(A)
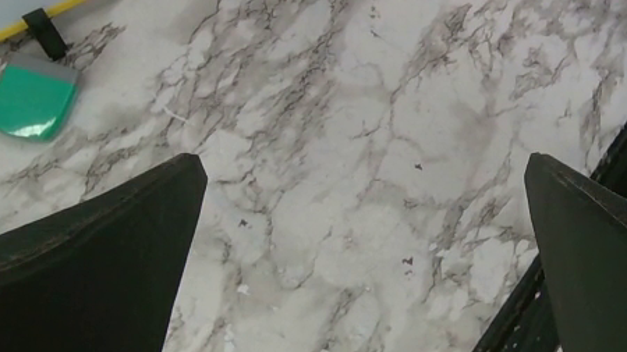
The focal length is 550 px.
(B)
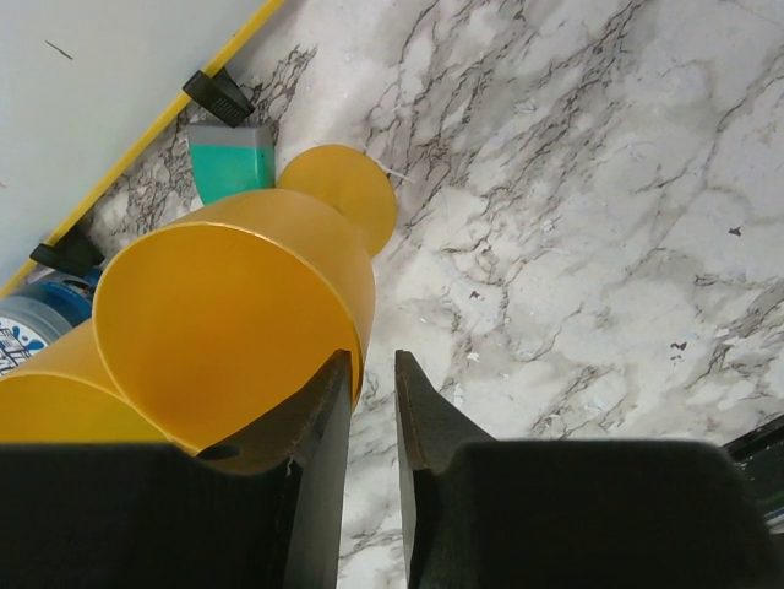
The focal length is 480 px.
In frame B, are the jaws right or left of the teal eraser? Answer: right
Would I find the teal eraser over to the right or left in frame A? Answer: left
